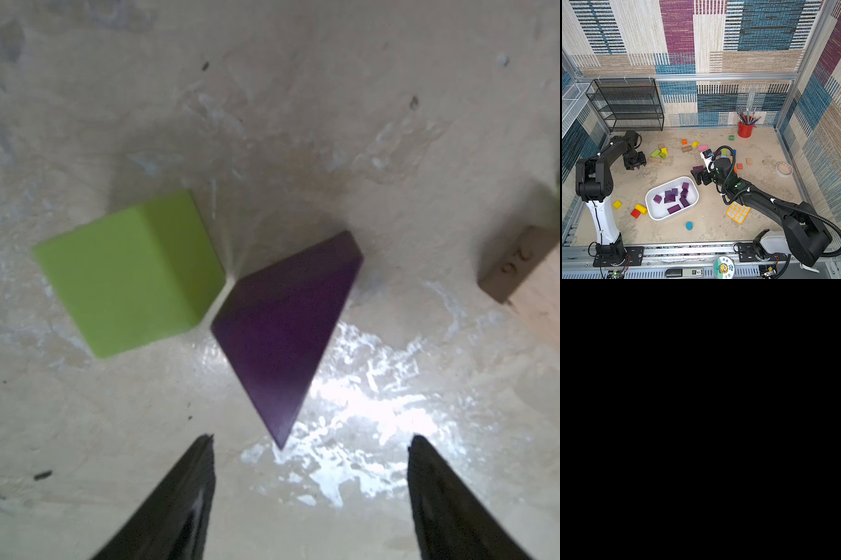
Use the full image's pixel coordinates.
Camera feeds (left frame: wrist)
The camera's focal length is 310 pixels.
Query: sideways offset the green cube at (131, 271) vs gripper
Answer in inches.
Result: 1.6 inches left
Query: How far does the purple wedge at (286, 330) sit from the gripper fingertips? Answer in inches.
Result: about 1.6 inches
